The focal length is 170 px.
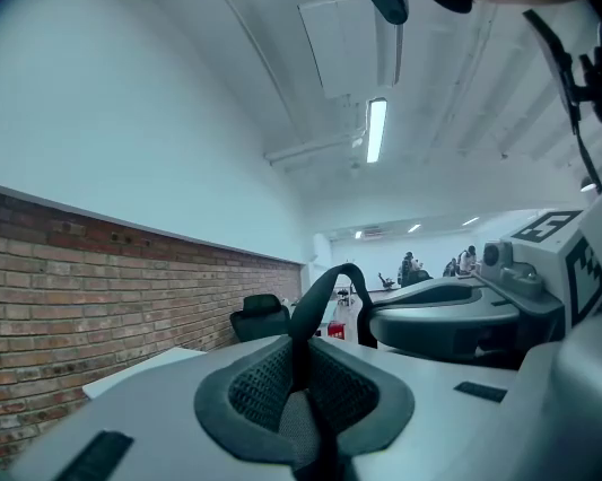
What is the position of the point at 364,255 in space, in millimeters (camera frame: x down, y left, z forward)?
(515, -2200, 5723)

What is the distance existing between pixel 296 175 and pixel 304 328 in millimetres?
3385

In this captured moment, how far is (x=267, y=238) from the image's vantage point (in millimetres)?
2020

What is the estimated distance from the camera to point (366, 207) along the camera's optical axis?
3.438 m

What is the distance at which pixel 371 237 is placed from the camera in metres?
5.745

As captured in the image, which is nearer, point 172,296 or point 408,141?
point 172,296

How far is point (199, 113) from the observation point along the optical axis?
3.451ft

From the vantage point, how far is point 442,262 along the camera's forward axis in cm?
479.3

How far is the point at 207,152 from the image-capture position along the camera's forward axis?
45.53 inches

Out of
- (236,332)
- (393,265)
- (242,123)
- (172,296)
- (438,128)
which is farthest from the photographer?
(393,265)

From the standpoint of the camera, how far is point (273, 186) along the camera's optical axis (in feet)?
7.822

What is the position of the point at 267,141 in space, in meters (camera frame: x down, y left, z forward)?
(-1.444, 0.484, 2.293)

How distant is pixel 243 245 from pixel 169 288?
757mm

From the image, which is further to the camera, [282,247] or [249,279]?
[282,247]

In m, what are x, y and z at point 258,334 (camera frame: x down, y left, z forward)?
(0.724, 0.330, 1.174)

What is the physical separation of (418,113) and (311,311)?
3.279m

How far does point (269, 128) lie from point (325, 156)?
3.619ft

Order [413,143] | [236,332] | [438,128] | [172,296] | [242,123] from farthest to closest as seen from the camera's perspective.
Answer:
[413,143]
[438,128]
[242,123]
[236,332]
[172,296]

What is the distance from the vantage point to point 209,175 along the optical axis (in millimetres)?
1173

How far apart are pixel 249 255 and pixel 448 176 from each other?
174.79 inches

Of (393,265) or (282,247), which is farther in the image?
(393,265)

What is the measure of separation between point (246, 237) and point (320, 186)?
257.2 centimetres

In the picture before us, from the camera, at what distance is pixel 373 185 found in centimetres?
344.9
